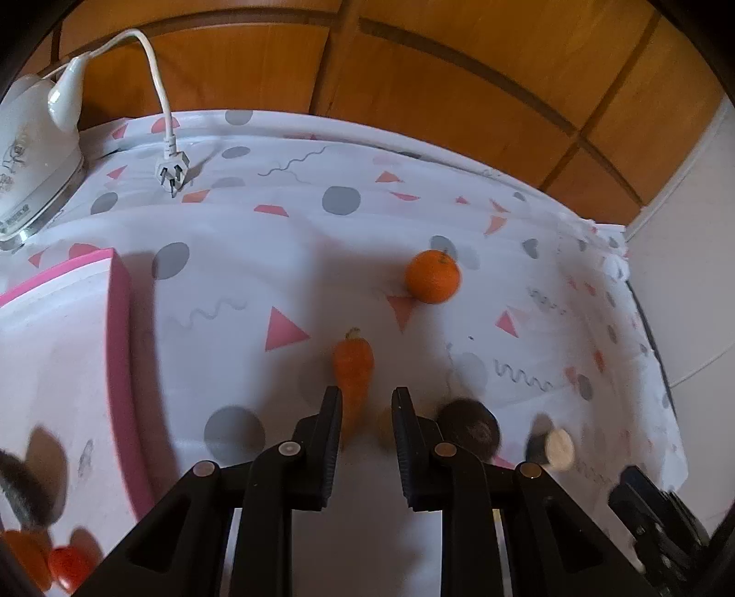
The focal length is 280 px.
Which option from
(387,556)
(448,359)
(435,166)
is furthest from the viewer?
(435,166)

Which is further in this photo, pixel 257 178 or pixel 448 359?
pixel 257 178

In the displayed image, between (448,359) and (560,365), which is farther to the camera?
(560,365)

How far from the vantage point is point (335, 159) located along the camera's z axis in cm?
25.5

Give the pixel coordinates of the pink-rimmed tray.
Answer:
(120,322)

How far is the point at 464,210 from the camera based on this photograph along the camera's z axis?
0.824 feet

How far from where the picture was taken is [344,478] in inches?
4.94

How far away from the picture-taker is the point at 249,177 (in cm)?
21.4

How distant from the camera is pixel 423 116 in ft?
0.92

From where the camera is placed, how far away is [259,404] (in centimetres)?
13.2

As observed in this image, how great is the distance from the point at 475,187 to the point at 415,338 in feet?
0.86

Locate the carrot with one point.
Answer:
[353,363]

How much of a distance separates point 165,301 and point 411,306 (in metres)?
0.16

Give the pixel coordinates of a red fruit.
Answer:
(69,567)

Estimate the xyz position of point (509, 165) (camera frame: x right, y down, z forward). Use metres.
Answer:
(0.223, -0.238, 0.347)

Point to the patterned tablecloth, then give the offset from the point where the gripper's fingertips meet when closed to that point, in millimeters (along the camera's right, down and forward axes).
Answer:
(322, 239), offset (-31, -93, 68)

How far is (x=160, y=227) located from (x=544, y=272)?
1.273 feet

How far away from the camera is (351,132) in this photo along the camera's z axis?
10.85 inches

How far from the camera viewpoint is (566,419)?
0.631ft

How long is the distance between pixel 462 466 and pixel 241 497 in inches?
2.44

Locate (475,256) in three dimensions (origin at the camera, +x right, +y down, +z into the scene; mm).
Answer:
(108, -61, 256)
